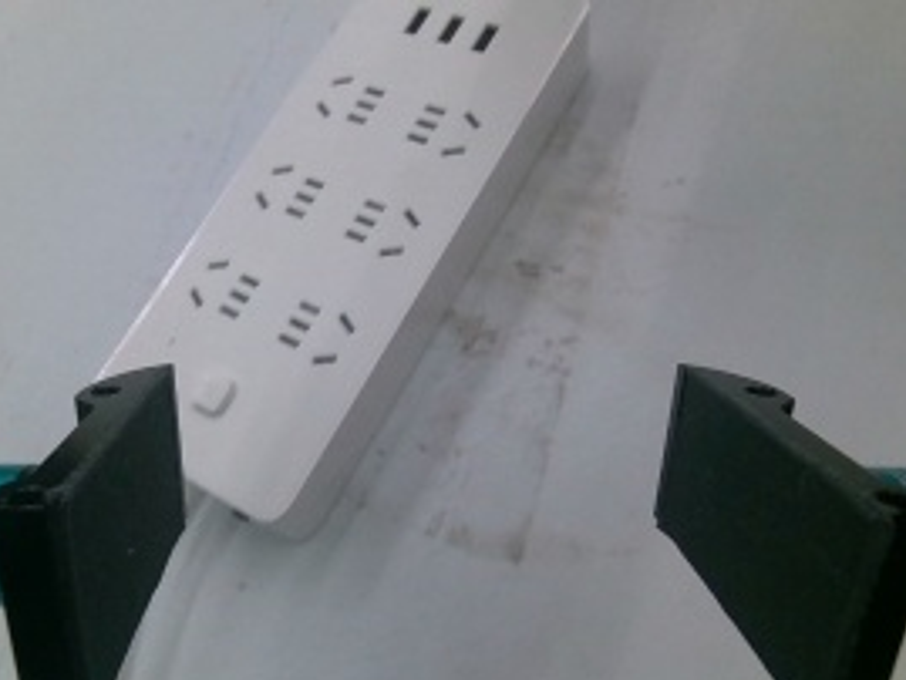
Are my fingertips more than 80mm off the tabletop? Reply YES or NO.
YES

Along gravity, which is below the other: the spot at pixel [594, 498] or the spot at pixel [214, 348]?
the spot at pixel [594, 498]

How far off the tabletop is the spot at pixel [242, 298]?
29mm

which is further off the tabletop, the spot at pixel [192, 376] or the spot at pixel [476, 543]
the spot at pixel [192, 376]

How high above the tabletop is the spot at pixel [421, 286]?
29mm

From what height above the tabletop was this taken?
230mm

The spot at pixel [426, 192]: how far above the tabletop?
29mm

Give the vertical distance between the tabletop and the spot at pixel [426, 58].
30mm

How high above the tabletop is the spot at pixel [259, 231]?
29mm

